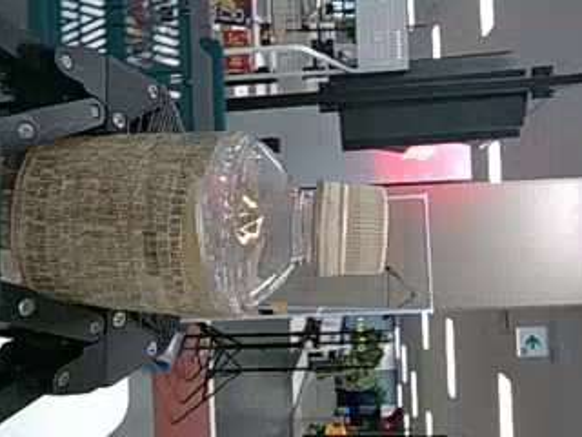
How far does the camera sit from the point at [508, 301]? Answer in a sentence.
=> The range from the camera to the point at [508, 301] is 205 cm.
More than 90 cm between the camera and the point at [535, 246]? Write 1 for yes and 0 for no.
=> 1
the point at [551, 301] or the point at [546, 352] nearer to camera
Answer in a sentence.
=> Between the point at [551, 301] and the point at [546, 352], the one that comes first in depth is the point at [551, 301].
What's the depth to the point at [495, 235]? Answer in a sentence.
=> The range from the camera to the point at [495, 235] is 207 cm.
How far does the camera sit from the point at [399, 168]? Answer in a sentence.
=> Relative to the camera, the point at [399, 168] sits at a depth of 222 cm.
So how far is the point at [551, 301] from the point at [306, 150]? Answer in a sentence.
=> The distance from the point at [551, 301] to the point at [306, 150] is 160 cm.
